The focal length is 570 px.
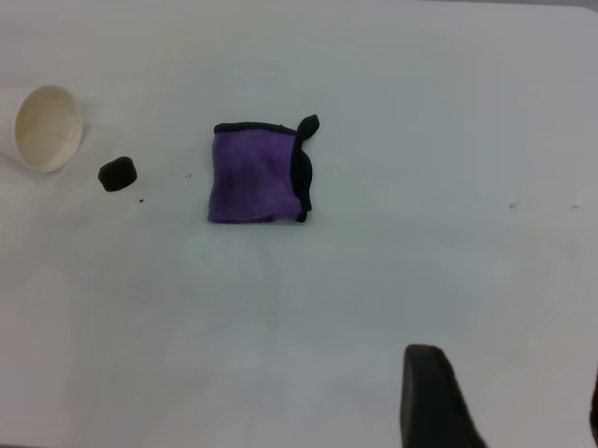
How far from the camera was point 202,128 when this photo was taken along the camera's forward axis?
63.4 centimetres

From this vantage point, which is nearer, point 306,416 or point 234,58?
point 306,416

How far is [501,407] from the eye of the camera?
1.533ft

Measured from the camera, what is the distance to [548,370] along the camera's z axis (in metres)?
0.48

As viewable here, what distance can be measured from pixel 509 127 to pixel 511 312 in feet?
0.73

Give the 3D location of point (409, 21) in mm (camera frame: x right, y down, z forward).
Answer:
(146, -263, 722)

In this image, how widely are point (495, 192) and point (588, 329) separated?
0.515 feet

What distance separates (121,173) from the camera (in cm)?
60.3

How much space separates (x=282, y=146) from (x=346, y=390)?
0.864 feet

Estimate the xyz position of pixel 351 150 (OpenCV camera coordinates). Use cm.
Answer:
(6.3, -8.5, 61.4)

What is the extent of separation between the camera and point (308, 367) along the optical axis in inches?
19.18

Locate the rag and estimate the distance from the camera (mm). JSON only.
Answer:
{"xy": [257, 176], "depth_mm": 584}

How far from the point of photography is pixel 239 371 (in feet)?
1.60

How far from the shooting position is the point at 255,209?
562 mm

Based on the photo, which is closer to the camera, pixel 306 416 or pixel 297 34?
pixel 306 416

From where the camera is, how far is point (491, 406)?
1.535 feet

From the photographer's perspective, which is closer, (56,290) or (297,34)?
(56,290)

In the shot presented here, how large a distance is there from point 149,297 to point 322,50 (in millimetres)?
370
